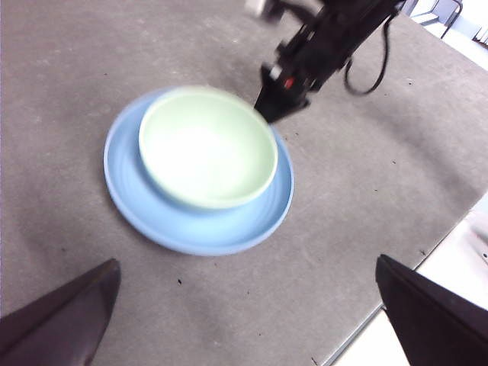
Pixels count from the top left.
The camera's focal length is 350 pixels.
Tell me the sideways distance I'd have to cover to line up with the green bowl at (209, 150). Report lengths in centimetres. -> 5.1 cm left.
left/right distance from the fingertips to the blue plate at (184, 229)
Report lengths in centimetres. -> 7.1 cm left.
How far does the arm still need to advance before the fingertips are even with the green bowl in centimetres? -> About 30.4 cm.
How far is it, along the gripper's heading, from the fingertips to the blue plate in centimetres? -> About 22.5 cm.
